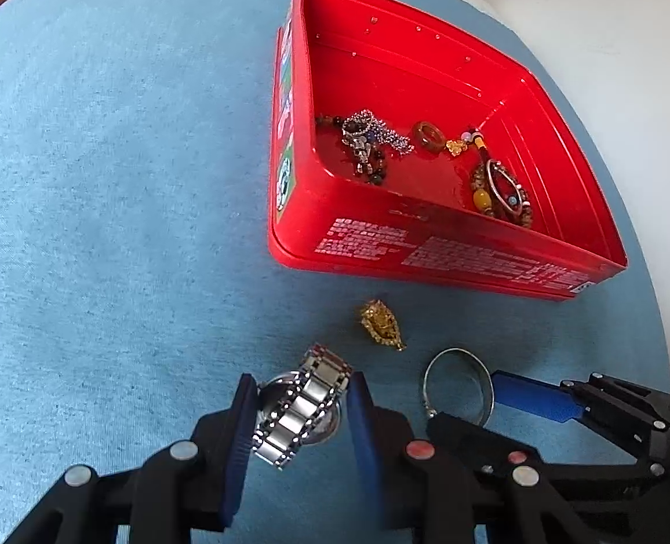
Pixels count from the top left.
nearer item, pixel 329,368 vs pixel 488,340: pixel 329,368
pixel 52,258 distance from viewpoint: 4.8 in
camera range to pixel 244,514: 4.4 in
pixel 266,453 depth: 4.4 in
pixel 391,508 z distance from camera: 2.4 in
depth of pixel 55,455: 3.6 in
